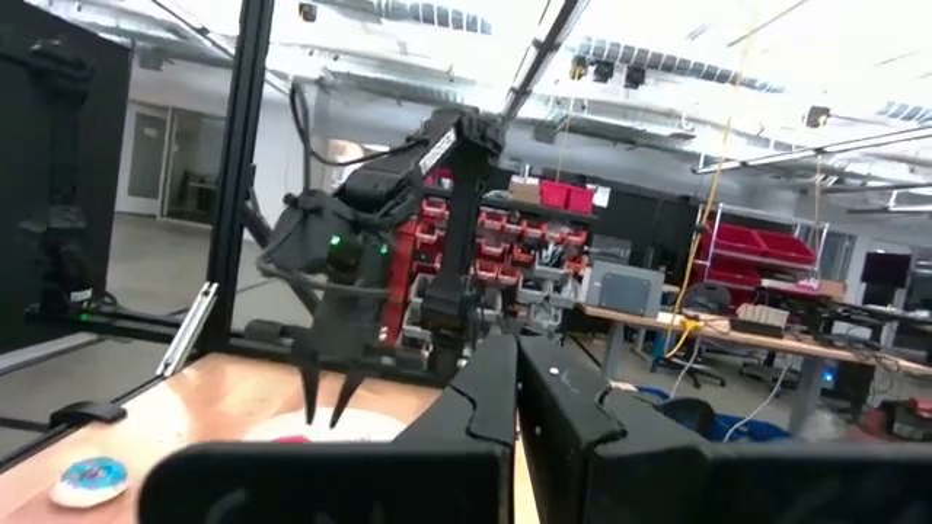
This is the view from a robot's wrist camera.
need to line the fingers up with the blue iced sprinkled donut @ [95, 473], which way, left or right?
left
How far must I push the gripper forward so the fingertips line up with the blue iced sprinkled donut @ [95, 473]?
202 mm
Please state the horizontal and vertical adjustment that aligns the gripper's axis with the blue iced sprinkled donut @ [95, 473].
left by 319 mm / down by 242 mm
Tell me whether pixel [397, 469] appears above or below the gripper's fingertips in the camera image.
below
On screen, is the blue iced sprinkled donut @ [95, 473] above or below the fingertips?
below
